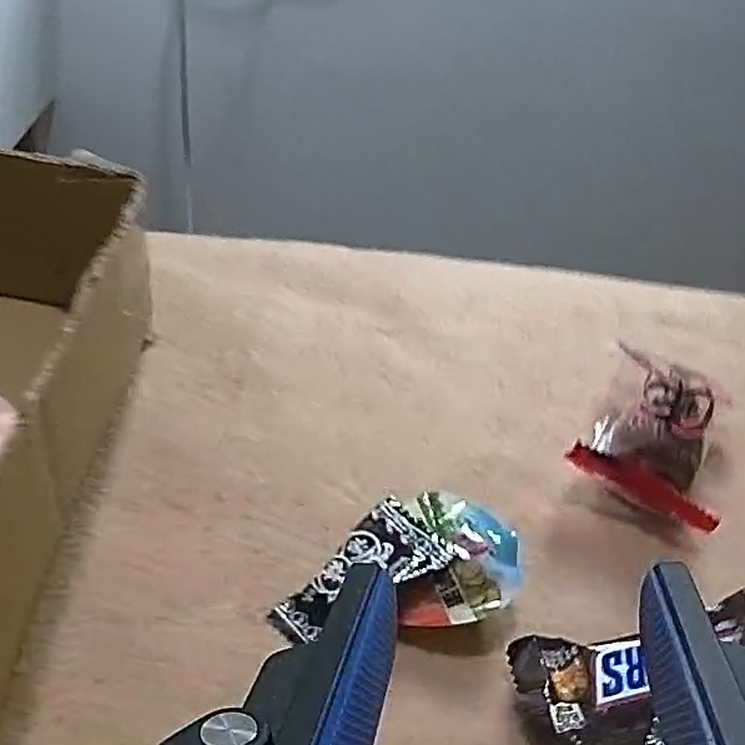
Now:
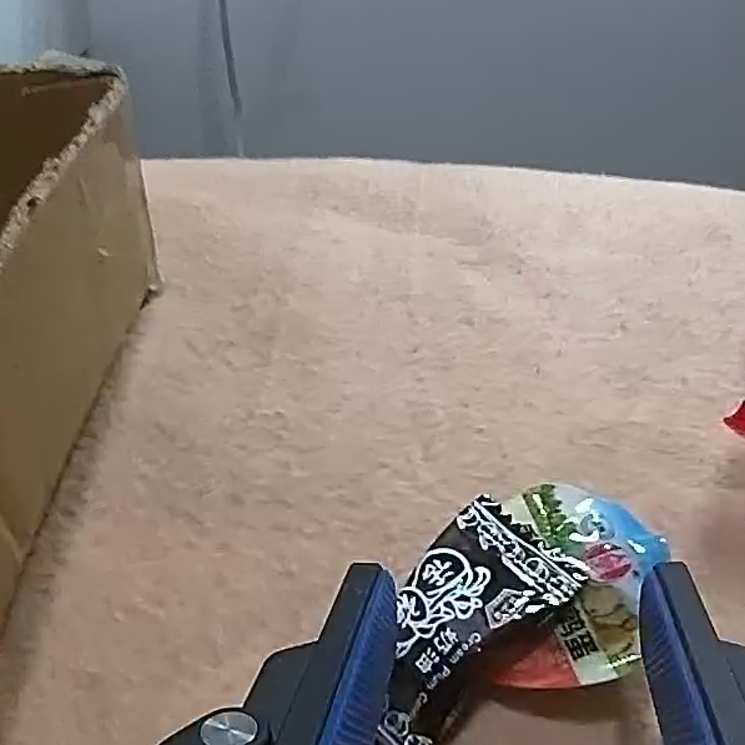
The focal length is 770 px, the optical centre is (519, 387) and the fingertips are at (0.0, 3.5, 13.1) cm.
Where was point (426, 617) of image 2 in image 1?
[348, 575]
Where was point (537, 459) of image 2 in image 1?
[431, 478]
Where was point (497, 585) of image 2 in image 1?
[397, 555]
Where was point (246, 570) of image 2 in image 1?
[224, 546]
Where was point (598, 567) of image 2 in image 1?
[465, 547]
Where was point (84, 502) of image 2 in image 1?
[102, 494]
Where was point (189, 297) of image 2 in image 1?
[177, 348]
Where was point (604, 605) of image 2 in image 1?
[469, 573]
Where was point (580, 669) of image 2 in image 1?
[451, 614]
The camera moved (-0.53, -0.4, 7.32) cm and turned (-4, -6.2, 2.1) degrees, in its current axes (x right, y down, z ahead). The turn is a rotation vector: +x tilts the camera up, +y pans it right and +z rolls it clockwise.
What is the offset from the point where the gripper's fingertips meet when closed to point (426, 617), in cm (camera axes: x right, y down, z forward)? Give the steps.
Same point in image 1: (348, 575)
Lens distortion: small
With the camera's turn undone = (348, 575) rotated by (4, 6.2, -2.1) degrees = (441, 521)
Disparity in y = 521 - 617 = -96 px
Pixels from centre = 521 - 387 = 134 px
Depth = (focal length × move down - pixels from centre × move ahead) / disparity = (770 × (-0.4) - 134 × 7.32) / (-96) = (-308 - 980.88) / (-96) = -1288.88 / (-96) = 13.4 cm
Right of the camera = (x - centre x) × depth / focal length = (426 - 519) × 13.4 / 770 = -1.6 cm
Down from the camera = (y - centre y) × depth / focal length = (617 - 387) × 13.4 / 770 = 4.0 cm
From the fingertips = (right, down, depth) - fingertips = (-1.6, 4.0, 13.4) - (0.0, 3.5, 13.1) = (-1.6, 0.5, 0.3) cm
Is that point where the fingertips would close? yes
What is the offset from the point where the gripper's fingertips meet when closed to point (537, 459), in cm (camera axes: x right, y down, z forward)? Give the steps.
Same point in image 1: (431, 478)
Lens distortion: small
With the camera's turn undone = (431, 478) rotated by (4, 6.2, -2.1) degrees = (517, 425)
Disparity in y = 425 - 459 = -34 px
Pixels from centre = 425 - 387 = 38 px
Depth = (focal length × move down - pixels from centre × move ahead) / disparity = (770 × (-0.4) - 38 × 7.32) / (-34) = (-308 - 278.16) / (-34) = -586.16 / (-34) = 17.2 cm
Right of the camera = (x - centre x) × depth / focal length = (537 - 519) × 17.2 / 770 = 0.4 cm
Down from the camera = (y - centre y) × depth / focal length = (459 - 387) × 17.2 / 770 = 1.6 cm
From the fingertips = (right, down, depth) - fingertips = (0.4, 1.6, 17.2) - (0.0, 3.5, 13.1) = (0.4, -1.9, 4.1) cm
Is that point where the fingertips would close? no
